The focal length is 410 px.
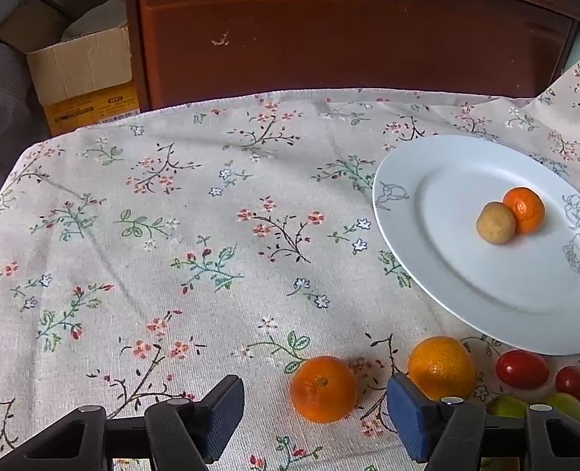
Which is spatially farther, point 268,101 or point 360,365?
point 268,101

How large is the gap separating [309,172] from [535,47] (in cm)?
30.3

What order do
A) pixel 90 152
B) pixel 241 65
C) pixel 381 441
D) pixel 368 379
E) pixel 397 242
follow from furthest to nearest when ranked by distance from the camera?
pixel 241 65, pixel 90 152, pixel 397 242, pixel 368 379, pixel 381 441

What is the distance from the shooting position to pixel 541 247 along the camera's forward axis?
0.821 feet

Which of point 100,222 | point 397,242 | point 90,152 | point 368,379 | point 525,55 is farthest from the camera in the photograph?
point 525,55

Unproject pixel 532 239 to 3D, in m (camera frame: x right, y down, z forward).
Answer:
(0.173, -0.002, 0.255)

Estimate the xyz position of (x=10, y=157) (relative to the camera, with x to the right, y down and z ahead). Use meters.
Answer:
(-0.345, -0.106, 0.410)

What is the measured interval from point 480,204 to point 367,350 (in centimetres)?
15.2

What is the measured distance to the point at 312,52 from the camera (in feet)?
1.075

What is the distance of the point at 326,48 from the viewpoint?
32.7 cm

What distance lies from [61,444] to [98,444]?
0.042ft

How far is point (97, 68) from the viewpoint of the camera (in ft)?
1.298

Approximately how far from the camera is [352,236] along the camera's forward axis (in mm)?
248

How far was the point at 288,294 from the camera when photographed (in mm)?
217

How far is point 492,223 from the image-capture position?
23.6 centimetres

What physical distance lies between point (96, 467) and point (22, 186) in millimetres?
283

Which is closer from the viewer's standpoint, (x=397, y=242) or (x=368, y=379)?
(x=368, y=379)

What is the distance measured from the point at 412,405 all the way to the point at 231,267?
5.78 inches

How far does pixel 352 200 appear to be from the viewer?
0.880ft

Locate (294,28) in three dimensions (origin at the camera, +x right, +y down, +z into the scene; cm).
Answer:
(0.1, -17.3, 30.7)

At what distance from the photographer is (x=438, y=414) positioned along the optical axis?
0.305ft

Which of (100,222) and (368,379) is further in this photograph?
(100,222)

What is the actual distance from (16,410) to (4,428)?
0.012 metres
